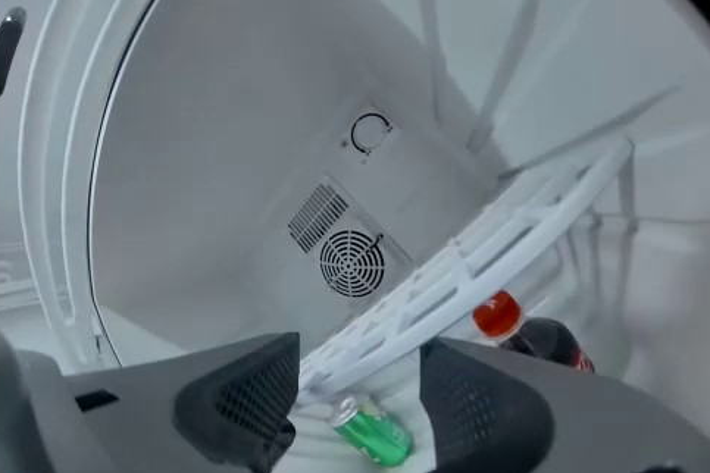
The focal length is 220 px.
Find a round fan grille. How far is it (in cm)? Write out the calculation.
Location: (352, 257)
Endpoints: (319, 263), (384, 263)
Apparent span = 384 − 319 = 65 px
True span ≈ 7.8 cm
Distance = focal length × true span / apparent span = 220 × 7.8 / 65 = 26.4 cm
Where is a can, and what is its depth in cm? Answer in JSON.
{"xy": [362, 423], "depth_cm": 21.4}
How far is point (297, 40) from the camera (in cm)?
12.7
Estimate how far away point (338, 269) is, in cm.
25.5
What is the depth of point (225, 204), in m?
0.22
